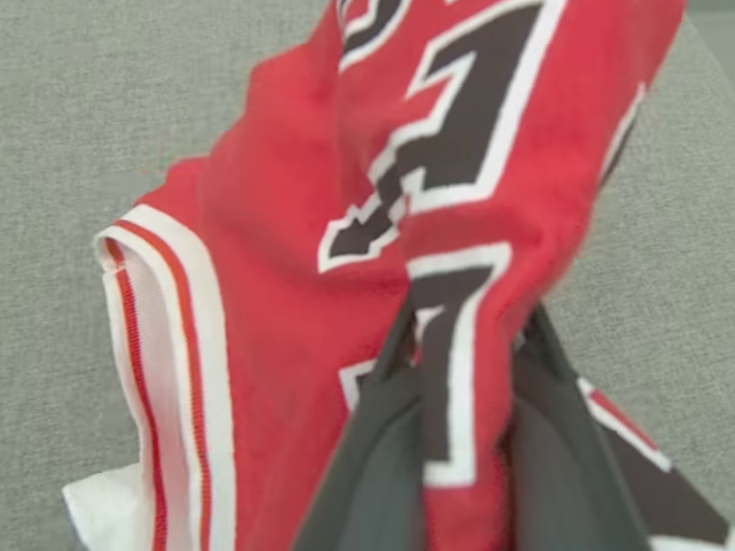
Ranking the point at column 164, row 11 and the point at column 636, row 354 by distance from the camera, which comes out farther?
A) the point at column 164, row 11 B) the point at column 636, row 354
A
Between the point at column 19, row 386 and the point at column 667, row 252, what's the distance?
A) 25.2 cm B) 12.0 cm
A
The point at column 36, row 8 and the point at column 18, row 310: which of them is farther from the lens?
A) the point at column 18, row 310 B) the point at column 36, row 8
B
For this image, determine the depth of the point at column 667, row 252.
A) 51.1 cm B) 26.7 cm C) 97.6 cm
B
